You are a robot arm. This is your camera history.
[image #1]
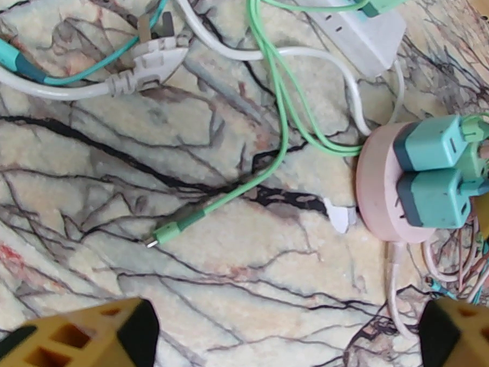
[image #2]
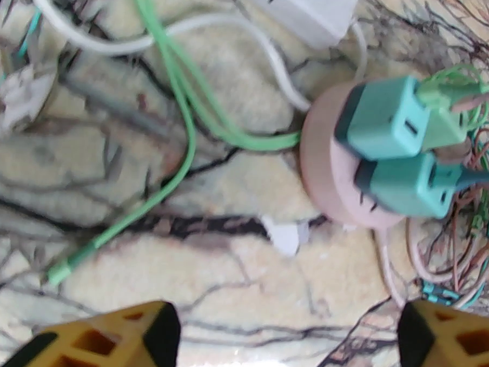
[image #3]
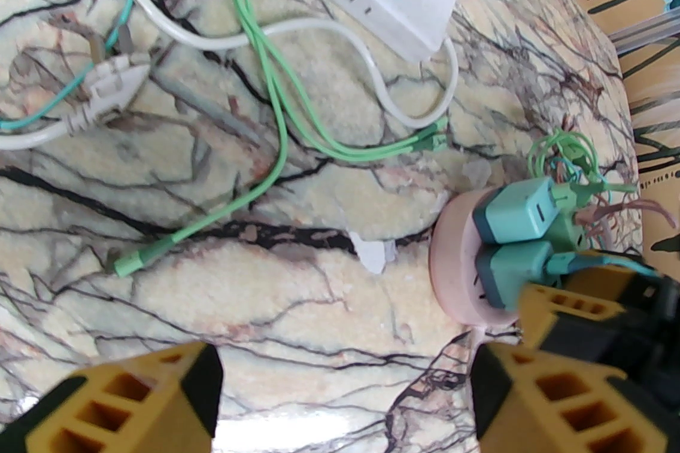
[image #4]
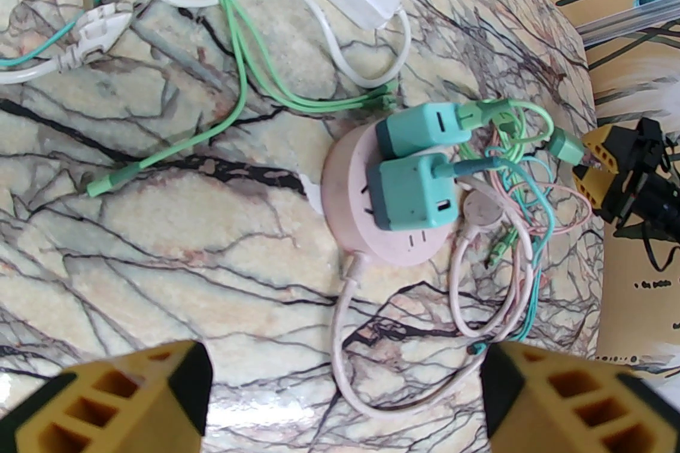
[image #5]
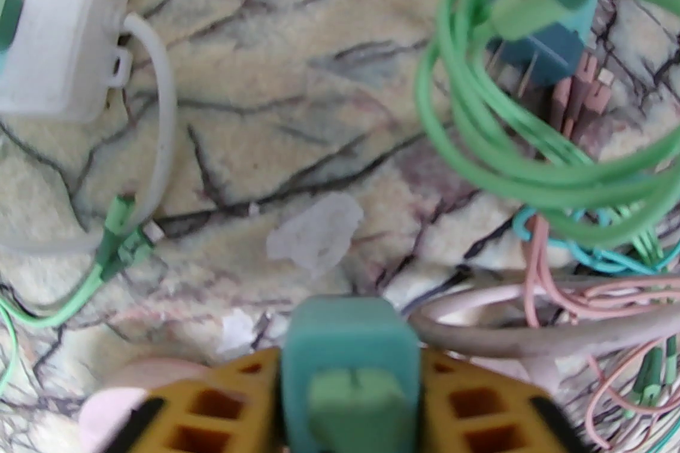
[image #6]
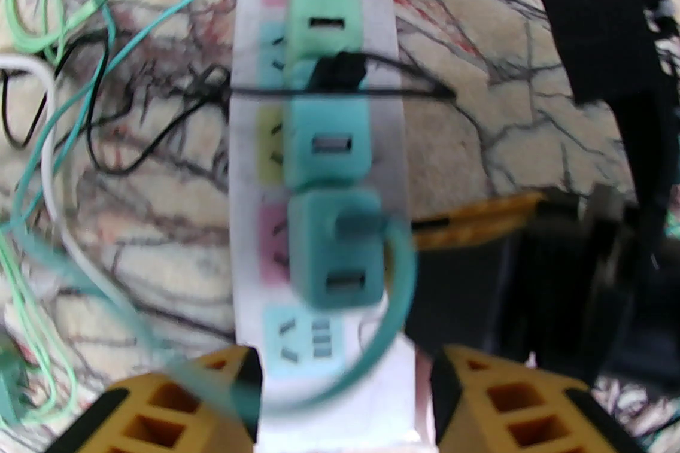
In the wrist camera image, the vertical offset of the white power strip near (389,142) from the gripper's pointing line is 0.3 inches up.
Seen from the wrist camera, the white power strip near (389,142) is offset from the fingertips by 1.1 inches right.
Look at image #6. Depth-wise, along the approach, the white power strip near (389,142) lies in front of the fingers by 4.3 inches.
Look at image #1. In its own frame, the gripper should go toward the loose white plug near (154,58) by 2.4 inches left and 1.6 inches up.
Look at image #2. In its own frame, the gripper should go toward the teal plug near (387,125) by 2.3 inches right and 0.4 inches up.
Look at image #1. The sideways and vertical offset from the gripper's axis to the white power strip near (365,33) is 3.0 inches right and 1.3 inches up.
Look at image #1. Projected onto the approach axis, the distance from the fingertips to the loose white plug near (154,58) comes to 4.7 inches.
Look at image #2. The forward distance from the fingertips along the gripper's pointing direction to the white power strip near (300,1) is 7.0 inches.
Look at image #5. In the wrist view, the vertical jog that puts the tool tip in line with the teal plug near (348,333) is 0.9 inches up.
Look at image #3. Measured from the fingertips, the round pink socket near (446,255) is 6.6 inches away.
